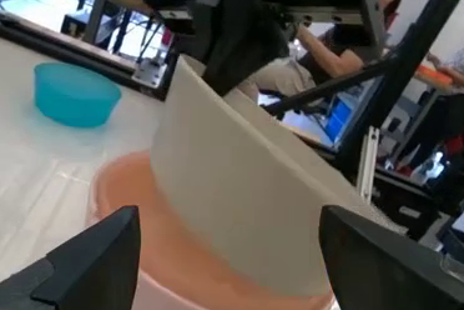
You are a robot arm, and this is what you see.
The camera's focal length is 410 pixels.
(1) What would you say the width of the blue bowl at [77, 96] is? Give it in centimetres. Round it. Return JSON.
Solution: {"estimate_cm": 10}
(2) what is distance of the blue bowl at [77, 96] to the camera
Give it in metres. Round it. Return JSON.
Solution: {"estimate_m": 0.52}
